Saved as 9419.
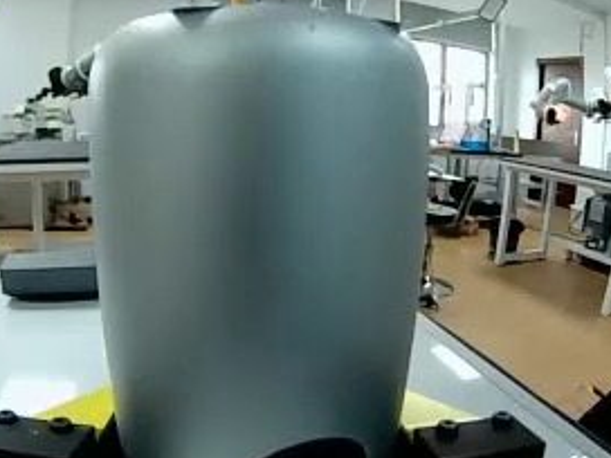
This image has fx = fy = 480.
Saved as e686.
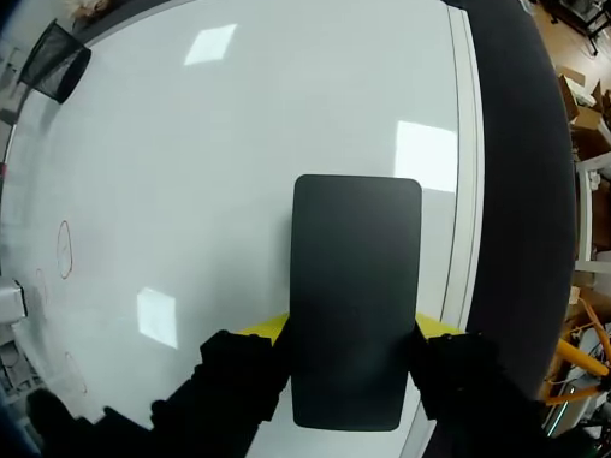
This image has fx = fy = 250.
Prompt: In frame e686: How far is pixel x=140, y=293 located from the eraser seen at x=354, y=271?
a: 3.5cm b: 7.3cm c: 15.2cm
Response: c

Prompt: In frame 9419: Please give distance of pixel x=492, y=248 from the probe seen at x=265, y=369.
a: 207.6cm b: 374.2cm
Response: b

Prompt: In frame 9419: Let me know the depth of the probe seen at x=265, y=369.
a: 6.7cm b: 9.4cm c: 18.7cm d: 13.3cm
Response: a

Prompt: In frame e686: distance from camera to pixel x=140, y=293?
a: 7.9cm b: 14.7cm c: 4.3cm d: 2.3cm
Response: b

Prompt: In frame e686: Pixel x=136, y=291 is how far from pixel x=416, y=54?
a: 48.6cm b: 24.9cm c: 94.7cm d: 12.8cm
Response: b

